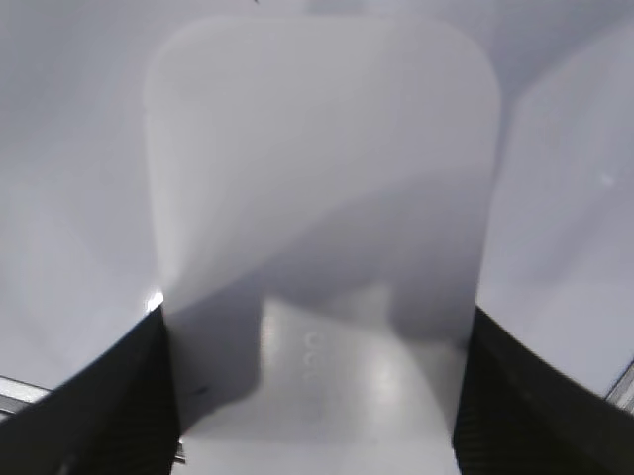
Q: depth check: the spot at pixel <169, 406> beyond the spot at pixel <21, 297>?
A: No
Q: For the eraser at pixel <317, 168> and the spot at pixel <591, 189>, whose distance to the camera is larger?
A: spot at pixel <591, 189>
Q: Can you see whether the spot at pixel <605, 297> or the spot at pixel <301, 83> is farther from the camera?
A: spot at pixel <605, 297>
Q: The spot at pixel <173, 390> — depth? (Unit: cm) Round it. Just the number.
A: 10
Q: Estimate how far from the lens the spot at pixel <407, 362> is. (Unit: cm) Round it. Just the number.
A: 10
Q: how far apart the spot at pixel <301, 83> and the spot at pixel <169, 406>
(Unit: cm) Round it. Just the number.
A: 7
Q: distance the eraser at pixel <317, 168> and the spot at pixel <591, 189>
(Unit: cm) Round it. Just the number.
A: 14
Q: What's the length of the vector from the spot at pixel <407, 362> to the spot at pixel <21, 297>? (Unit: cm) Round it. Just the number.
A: 18
